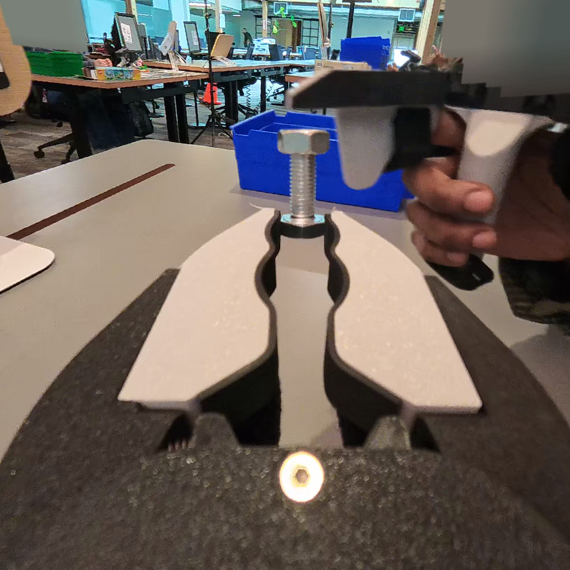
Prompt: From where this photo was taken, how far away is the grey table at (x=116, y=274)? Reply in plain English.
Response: Along the camera's viewing axis, the grey table at (x=116, y=274) is 36.6 cm out.

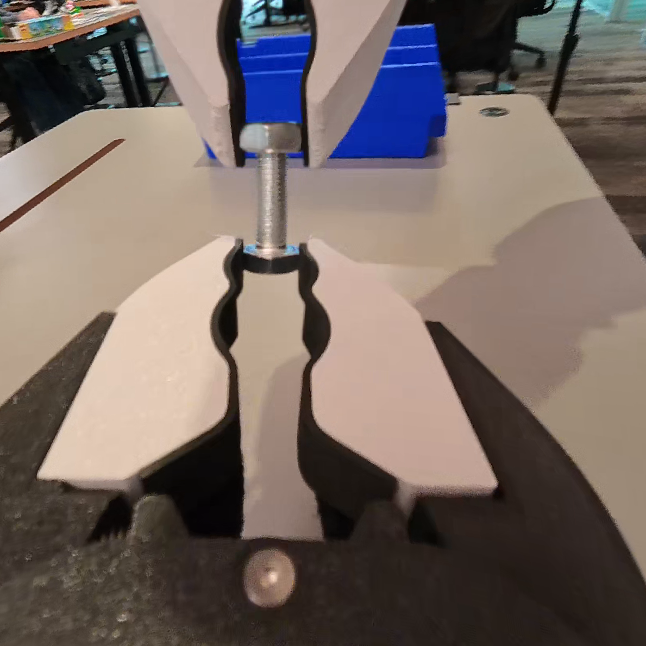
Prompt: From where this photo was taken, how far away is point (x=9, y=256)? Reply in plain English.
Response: Along the camera's viewing axis, point (x=9, y=256) is 38.5 cm out.

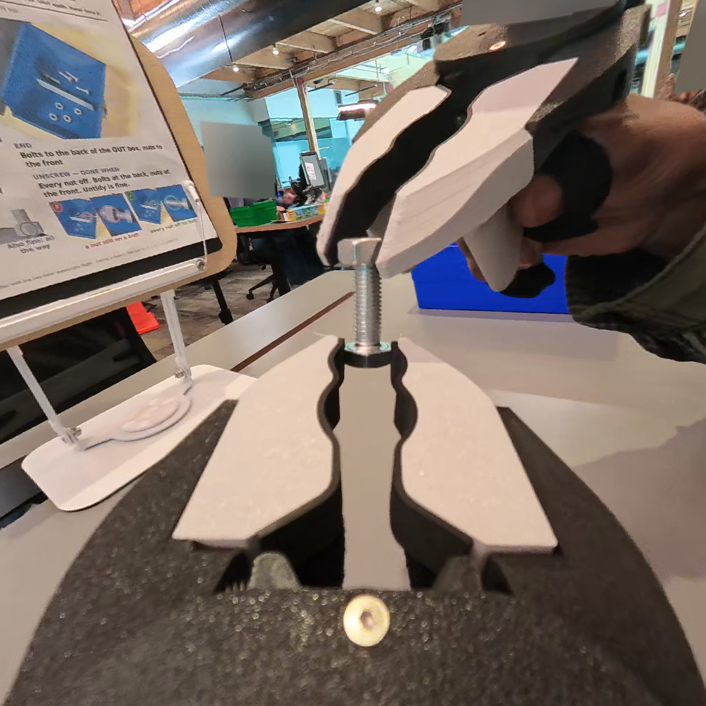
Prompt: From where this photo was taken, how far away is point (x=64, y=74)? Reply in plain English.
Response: Along the camera's viewing axis, point (x=64, y=74) is 34.1 cm out.

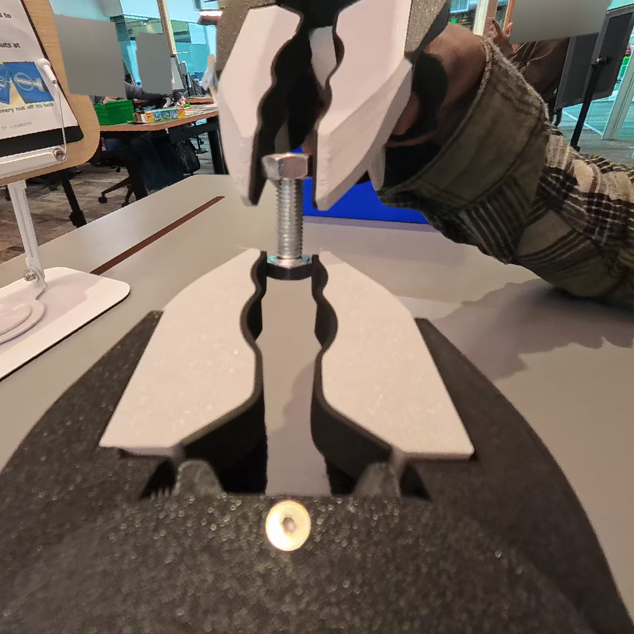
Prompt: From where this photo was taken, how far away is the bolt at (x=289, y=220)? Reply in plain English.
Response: Along the camera's viewing axis, the bolt at (x=289, y=220) is 11.9 cm out.

